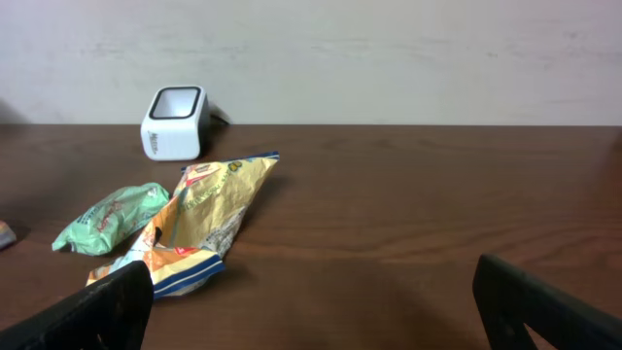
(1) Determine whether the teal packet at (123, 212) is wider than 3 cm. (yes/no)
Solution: Yes
